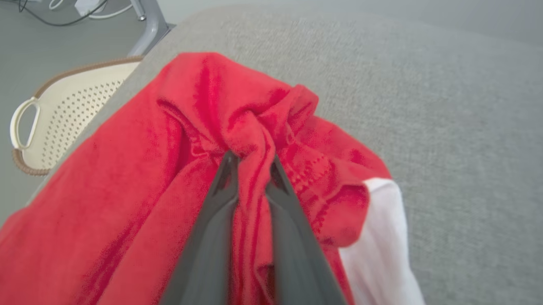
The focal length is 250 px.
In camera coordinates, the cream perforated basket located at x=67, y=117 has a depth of 0.53 metres.
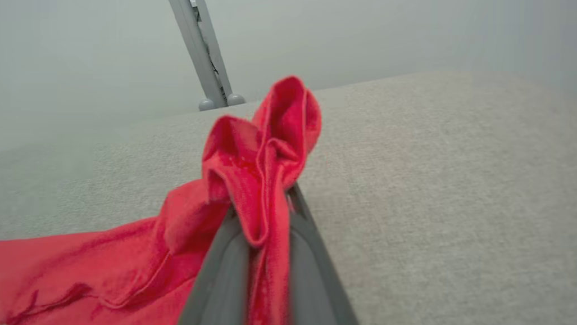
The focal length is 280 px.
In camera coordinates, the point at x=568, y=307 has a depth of 0.13 metres.
